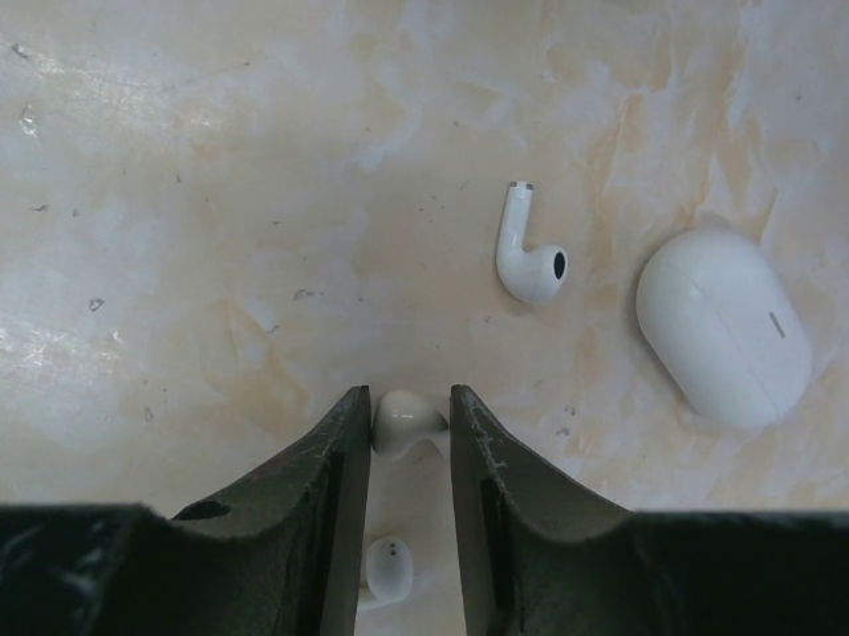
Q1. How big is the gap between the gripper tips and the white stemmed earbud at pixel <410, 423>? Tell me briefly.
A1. 0.7 centimeters.

